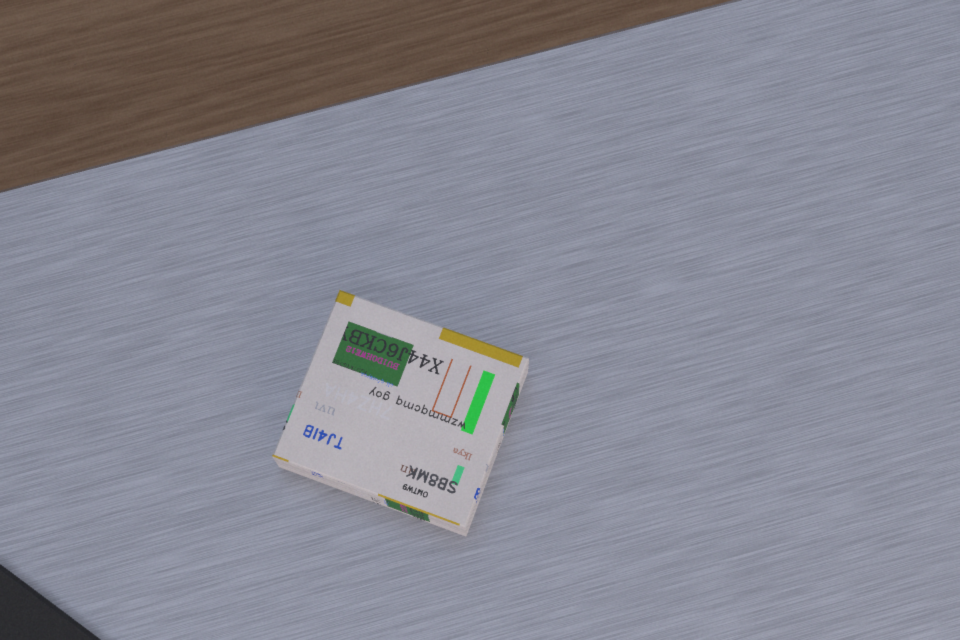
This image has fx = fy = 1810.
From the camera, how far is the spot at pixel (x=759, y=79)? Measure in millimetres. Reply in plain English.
The depth is 812 mm.
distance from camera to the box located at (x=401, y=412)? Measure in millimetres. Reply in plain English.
The depth is 747 mm.
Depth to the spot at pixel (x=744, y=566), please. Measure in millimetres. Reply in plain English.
About 758 mm from the camera.
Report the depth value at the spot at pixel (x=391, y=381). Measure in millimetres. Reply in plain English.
I'd estimate 750 mm.
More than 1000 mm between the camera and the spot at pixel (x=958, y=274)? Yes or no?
no
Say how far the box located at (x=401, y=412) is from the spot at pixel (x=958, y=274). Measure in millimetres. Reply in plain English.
They're about 251 mm apart.
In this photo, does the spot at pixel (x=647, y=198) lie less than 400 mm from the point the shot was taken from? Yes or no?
no
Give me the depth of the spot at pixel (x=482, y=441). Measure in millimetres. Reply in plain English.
Estimated at 744 mm.
